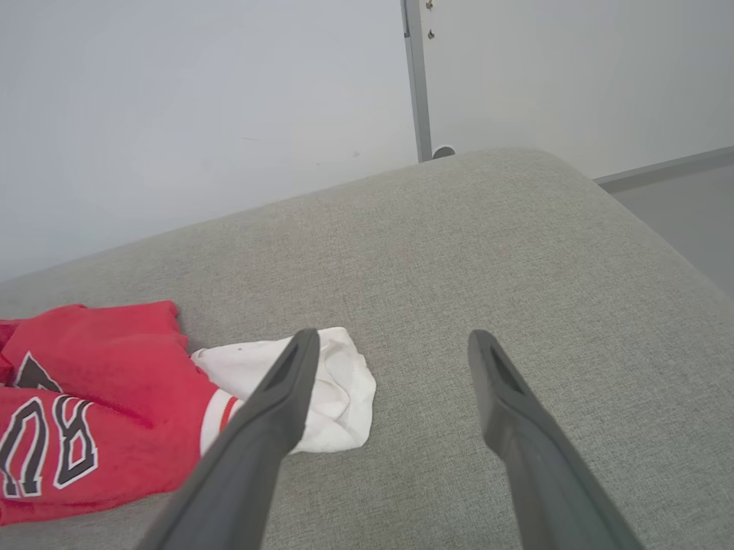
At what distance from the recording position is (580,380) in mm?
232

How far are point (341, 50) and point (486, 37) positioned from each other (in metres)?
0.253

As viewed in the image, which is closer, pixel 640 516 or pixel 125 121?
pixel 640 516

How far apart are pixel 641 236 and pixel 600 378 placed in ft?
0.534

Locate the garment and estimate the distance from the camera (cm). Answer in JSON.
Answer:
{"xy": [53, 382], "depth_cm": 26.3}

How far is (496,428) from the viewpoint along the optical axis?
0.084 m

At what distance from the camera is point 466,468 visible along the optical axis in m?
0.210

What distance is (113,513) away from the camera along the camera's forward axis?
0.754 feet

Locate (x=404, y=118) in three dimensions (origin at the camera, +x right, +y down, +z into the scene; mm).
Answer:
(61, -246, 595)

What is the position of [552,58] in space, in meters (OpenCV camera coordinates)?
(0.325, -0.380, 0.639)

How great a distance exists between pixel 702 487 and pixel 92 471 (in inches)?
13.08

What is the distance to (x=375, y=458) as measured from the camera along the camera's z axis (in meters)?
0.222

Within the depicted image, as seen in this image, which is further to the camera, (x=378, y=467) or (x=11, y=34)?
(x=11, y=34)

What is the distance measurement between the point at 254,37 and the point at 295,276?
35.2 cm

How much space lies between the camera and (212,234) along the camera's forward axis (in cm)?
42.1

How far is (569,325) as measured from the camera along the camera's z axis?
261 mm

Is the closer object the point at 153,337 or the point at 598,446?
the point at 598,446

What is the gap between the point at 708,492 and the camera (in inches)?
7.12
